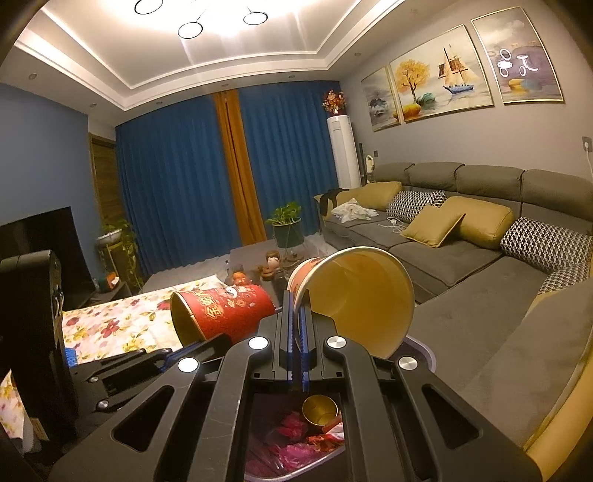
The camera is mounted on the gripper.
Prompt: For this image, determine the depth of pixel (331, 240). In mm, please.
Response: 2513 millimeters

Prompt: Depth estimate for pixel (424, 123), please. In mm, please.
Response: 1762 millimeters

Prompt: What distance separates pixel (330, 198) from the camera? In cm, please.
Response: 271.5 centimeters

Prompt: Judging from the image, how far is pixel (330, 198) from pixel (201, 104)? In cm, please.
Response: 220.7 centimeters

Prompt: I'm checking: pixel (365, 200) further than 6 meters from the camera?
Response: No

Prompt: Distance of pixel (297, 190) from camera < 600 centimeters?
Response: Yes

